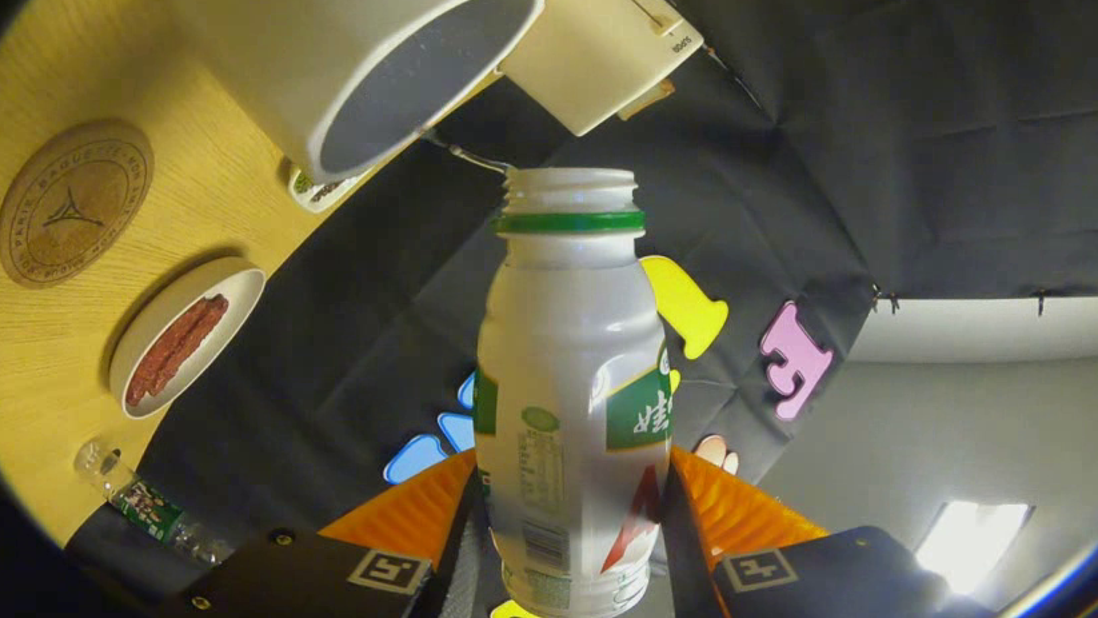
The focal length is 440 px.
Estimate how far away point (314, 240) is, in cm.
62.1
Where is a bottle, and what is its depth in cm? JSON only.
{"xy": [573, 378], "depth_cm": 9.3}
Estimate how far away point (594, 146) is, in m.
0.873
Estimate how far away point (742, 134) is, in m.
1.085
